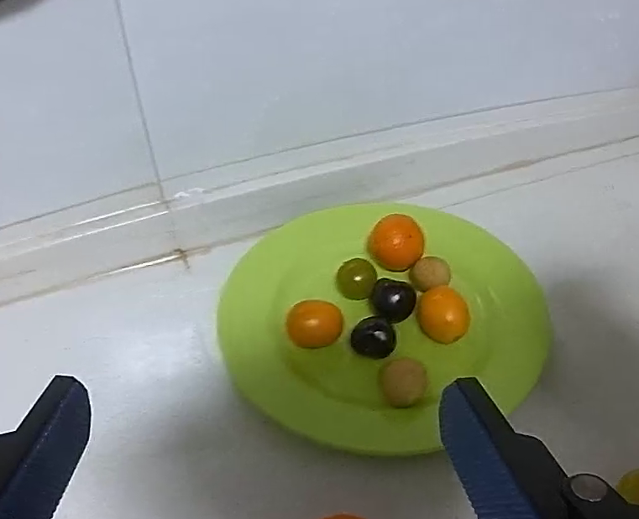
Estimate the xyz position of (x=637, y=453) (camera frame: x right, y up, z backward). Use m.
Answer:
(0.195, -0.116, -0.253)

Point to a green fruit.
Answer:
(357, 278)

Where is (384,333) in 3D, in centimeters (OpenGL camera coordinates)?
(3.9, -4.4, -30.4)

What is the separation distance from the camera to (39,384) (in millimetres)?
307

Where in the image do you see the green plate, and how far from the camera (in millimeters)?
(254, 339), 317 millimeters

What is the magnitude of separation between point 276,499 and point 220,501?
0.030 meters

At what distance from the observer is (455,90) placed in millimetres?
423

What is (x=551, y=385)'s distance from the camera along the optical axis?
29.7 cm

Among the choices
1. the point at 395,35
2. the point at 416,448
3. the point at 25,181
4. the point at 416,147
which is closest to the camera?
the point at 416,448

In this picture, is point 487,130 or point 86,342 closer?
point 86,342

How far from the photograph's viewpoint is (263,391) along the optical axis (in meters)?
0.285

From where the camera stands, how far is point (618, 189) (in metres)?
0.457

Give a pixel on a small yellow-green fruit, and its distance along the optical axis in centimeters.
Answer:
[636,486], 21.6 centimeters

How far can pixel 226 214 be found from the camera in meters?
0.398

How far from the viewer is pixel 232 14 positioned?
0.315 metres

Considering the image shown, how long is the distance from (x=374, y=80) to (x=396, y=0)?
0.222 ft

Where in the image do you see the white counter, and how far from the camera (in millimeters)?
(137, 499), 249 millimeters

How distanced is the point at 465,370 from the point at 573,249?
167mm

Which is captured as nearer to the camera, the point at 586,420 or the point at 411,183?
the point at 586,420

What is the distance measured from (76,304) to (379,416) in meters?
0.243

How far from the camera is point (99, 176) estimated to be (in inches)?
13.87
